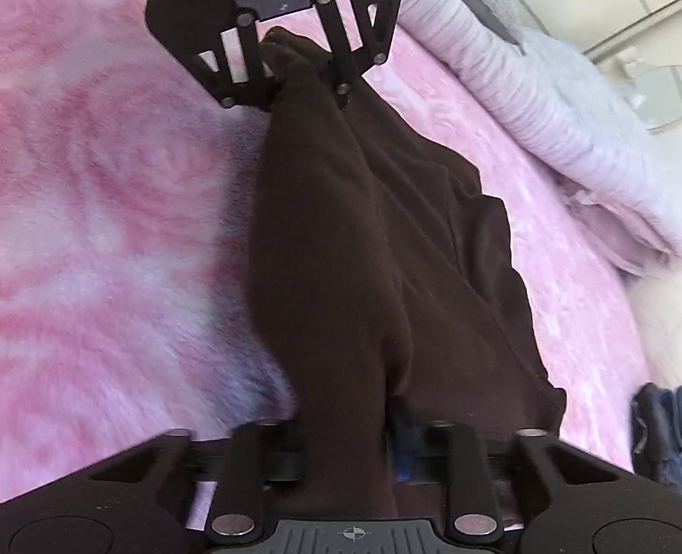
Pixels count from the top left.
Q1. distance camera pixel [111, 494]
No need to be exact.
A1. 58 mm.

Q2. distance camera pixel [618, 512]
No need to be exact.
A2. 50 mm.

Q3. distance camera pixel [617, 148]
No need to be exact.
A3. 630 mm.

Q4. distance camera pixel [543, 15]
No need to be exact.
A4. 1657 mm.

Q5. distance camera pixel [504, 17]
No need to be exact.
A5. 592 mm.

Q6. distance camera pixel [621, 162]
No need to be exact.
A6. 633 mm.

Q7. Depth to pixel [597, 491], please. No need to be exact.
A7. 57 mm.

